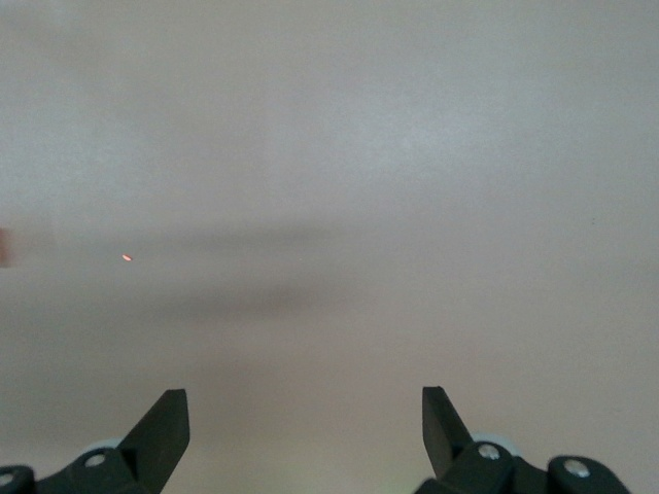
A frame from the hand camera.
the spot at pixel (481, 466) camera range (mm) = 99
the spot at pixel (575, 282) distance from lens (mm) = 598
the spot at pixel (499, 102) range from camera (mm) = 557
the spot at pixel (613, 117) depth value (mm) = 553
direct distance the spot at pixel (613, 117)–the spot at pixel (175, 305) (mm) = 706
